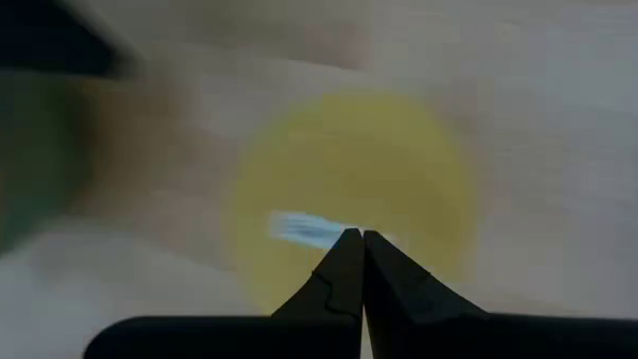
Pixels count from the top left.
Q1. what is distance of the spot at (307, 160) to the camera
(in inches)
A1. 7.1

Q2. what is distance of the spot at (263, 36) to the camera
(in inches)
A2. 6.8

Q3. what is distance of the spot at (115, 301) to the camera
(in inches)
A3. 9.8

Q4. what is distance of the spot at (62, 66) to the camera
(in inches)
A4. 5.9

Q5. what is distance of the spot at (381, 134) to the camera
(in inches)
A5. 6.6

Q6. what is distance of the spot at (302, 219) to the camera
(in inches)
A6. 7.5

